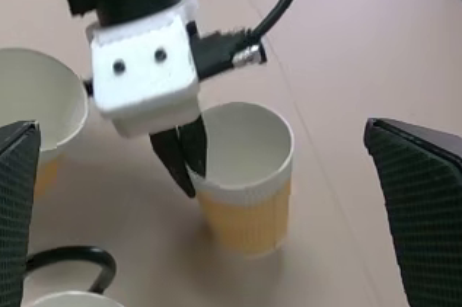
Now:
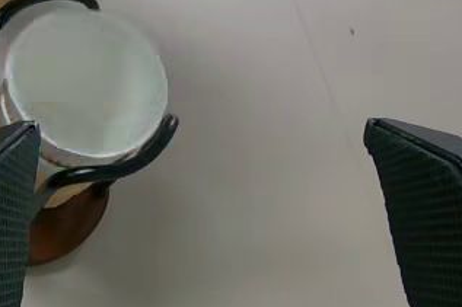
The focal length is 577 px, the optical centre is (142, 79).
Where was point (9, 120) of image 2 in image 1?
out of view
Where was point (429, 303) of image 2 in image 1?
on the gripper
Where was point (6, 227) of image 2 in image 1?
on the gripper
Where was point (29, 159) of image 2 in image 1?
on the gripper
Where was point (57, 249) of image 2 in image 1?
out of view
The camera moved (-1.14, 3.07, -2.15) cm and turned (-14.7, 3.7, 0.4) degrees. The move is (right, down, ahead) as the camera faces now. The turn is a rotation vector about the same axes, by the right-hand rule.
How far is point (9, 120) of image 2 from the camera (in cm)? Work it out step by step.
In image 1: out of view, so can't triangulate
Depth by eye ≈ 25.5 cm
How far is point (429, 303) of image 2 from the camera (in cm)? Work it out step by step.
In image 1: it moves with the camera, so can't triangulate
Depth by eye ≈ 8.3 cm
